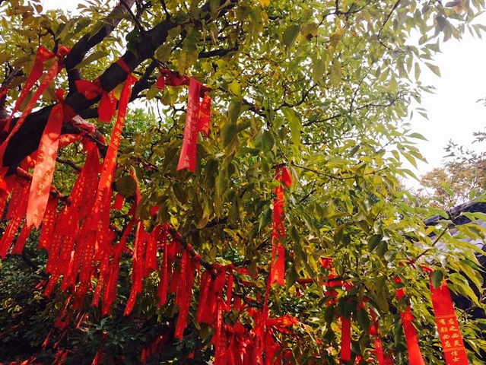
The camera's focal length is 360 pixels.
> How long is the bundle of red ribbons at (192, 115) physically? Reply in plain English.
The object referred to as the bundle of red ribbons at (192, 115) is roughly 12 in long.
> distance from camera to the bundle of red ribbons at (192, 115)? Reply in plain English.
The image puts the bundle of red ribbons at (192, 115) at a depth of 44 in.
